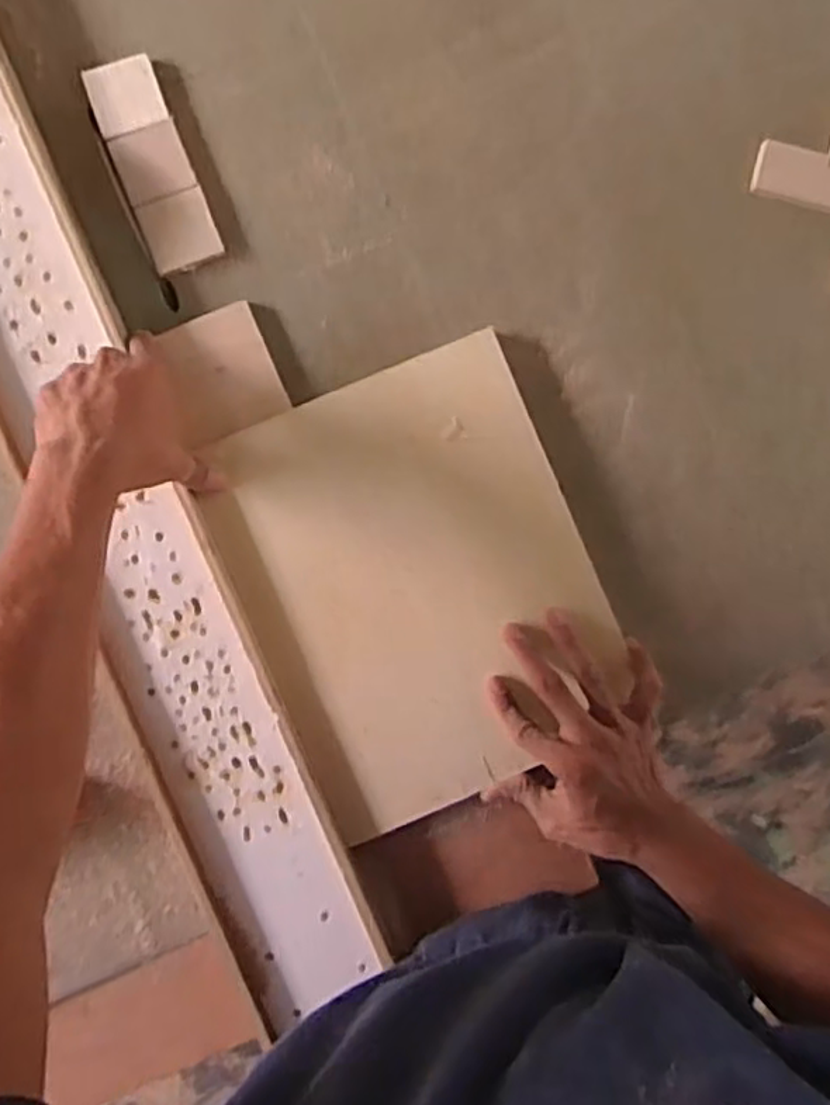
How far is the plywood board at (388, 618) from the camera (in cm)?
62.1
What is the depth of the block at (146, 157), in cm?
62.4
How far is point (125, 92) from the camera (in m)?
0.619
